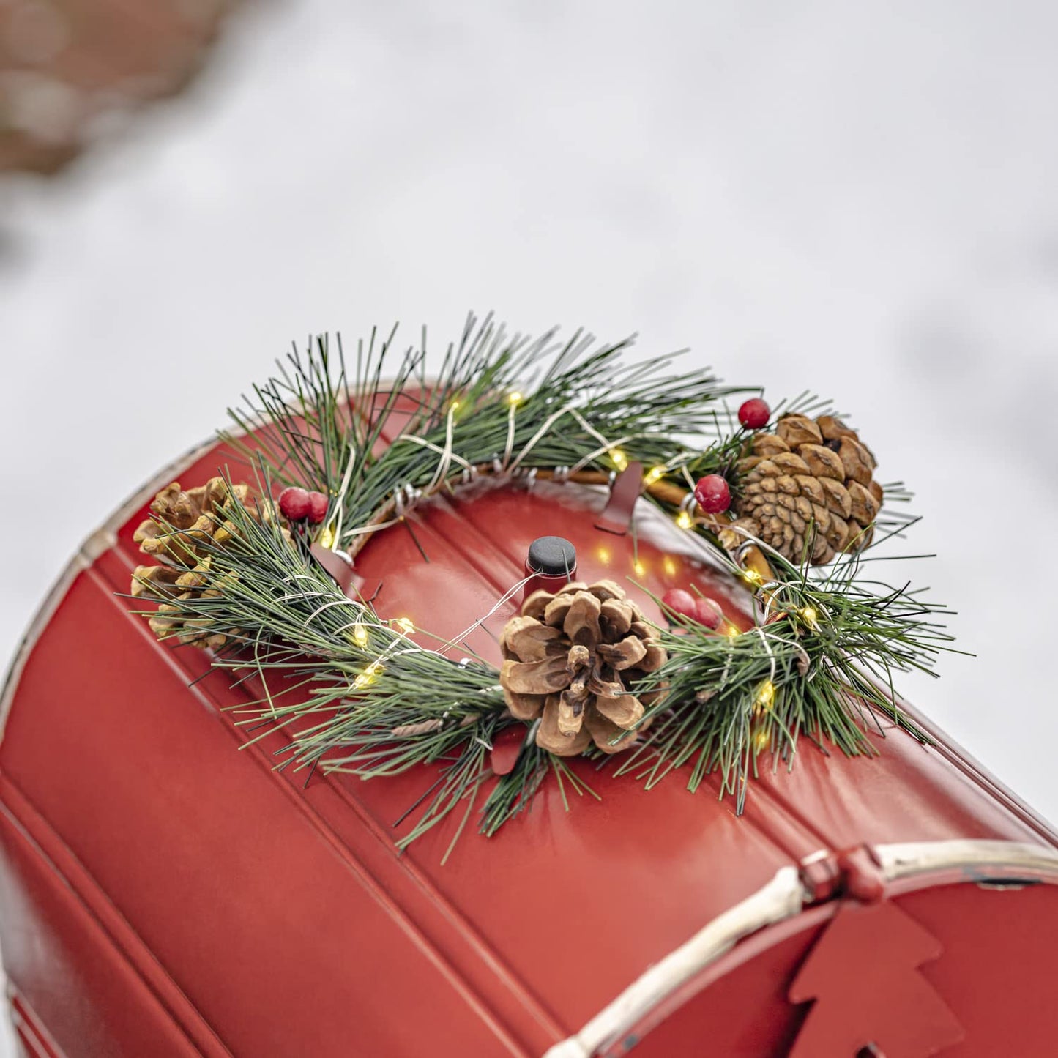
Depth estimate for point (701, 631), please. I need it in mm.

From the lens, point (701, 631) is about 626 mm away.

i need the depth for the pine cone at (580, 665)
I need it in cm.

In this image, the depth of the pine cone at (580, 665) is roughly 59.9 cm.

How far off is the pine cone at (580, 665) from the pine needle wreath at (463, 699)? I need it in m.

The real-world distance between the pine needle wreath at (463, 699) and the pine cone at (580, 665) is approximately 0.042 m.

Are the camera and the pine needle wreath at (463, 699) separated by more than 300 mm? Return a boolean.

true

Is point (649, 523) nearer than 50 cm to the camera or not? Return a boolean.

false

